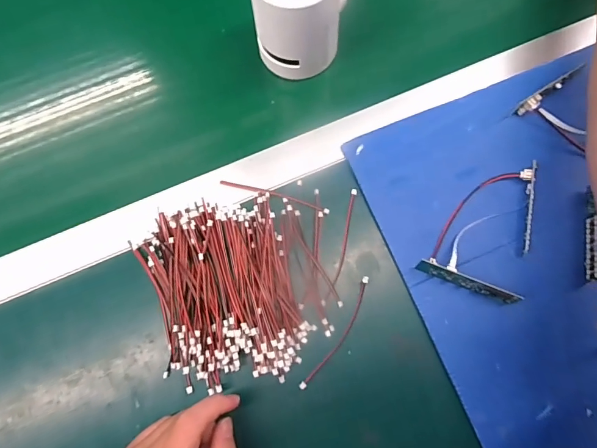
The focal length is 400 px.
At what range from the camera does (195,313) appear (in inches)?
12.53

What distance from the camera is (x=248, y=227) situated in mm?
343

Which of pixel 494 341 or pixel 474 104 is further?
pixel 474 104

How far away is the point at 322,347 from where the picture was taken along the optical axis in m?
0.332

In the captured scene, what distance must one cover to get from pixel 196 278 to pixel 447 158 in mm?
251

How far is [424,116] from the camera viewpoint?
0.383 metres

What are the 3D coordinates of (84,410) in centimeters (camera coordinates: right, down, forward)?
(-17.5, 15.3, 32.4)

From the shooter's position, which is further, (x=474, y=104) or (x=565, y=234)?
(x=474, y=104)

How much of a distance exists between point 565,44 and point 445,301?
0.293 m

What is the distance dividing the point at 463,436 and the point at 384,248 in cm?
16.1

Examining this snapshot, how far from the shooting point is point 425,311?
0.334 m

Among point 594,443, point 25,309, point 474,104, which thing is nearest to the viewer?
point 594,443

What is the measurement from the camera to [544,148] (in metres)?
0.356

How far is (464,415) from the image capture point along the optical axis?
31.6cm

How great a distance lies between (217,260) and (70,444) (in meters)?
0.187

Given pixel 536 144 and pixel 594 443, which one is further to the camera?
pixel 536 144

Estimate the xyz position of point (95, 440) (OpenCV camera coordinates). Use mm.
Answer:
(-163, 174, 318)

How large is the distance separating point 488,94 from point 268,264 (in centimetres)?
26.9

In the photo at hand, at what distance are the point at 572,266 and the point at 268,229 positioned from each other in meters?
0.259

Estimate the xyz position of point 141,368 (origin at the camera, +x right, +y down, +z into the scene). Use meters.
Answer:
(-0.132, 0.122, 0.333)

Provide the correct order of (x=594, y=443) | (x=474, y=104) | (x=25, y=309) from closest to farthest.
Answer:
(x=594, y=443)
(x=25, y=309)
(x=474, y=104)

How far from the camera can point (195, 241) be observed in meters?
0.330

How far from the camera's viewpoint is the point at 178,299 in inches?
12.85
